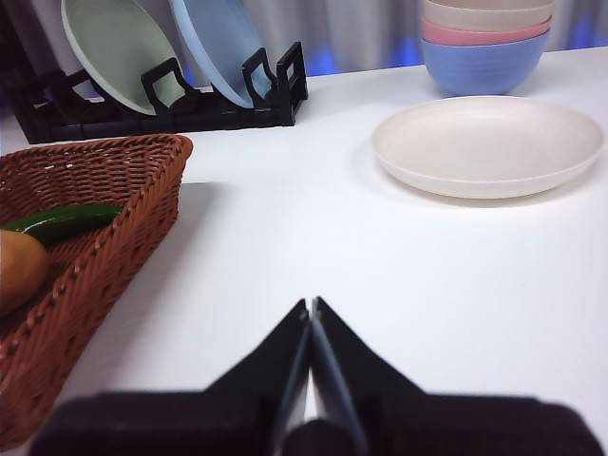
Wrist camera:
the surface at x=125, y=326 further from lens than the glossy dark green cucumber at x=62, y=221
No
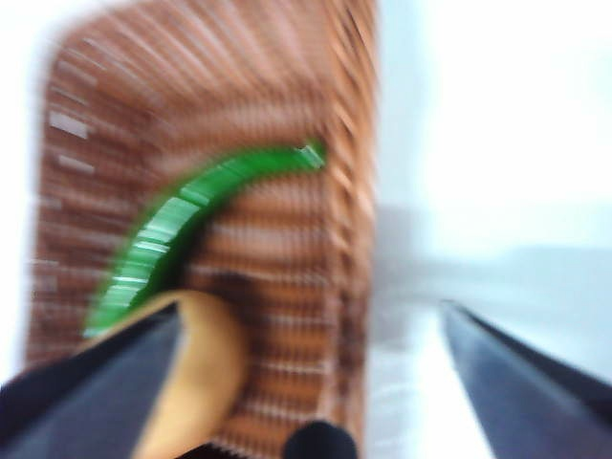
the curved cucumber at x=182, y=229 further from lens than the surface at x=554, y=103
Yes
